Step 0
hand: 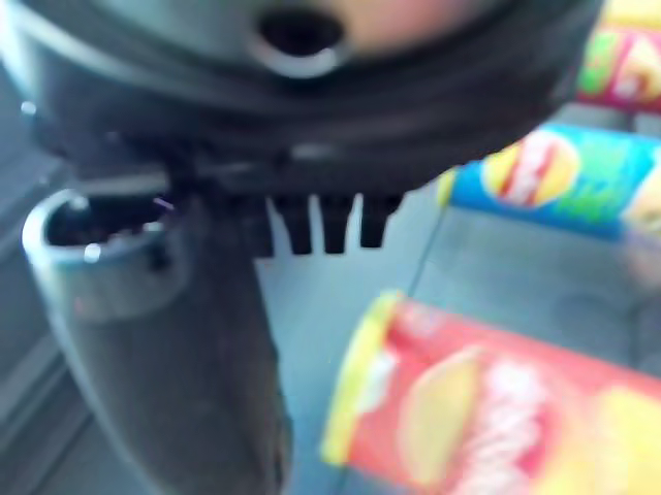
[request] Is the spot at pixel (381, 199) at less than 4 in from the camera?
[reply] yes
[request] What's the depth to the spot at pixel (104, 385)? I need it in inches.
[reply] 2.6
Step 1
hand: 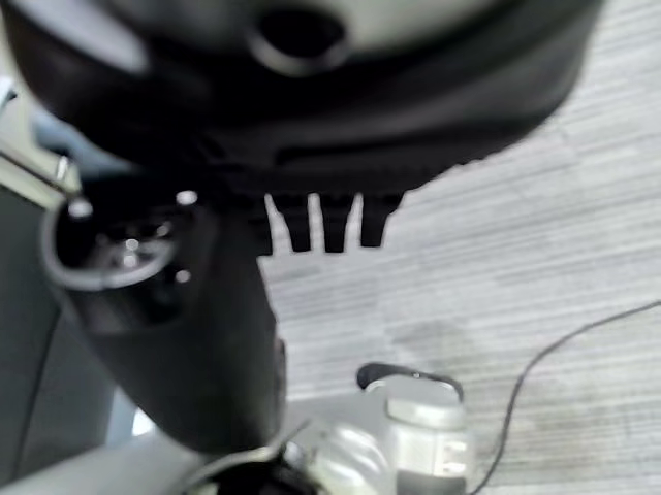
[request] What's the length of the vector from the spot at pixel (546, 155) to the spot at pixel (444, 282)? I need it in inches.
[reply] 13.0
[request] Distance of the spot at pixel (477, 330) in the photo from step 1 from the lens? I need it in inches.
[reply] 21.7
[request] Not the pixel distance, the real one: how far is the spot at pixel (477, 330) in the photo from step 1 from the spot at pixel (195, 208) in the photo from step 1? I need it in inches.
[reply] 22.9
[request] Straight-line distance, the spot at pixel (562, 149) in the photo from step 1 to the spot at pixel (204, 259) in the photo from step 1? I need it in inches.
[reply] 30.1
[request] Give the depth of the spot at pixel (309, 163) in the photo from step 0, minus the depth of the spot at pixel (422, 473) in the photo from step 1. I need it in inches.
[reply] -7.4
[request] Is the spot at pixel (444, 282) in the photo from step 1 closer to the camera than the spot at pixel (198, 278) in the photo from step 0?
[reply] no
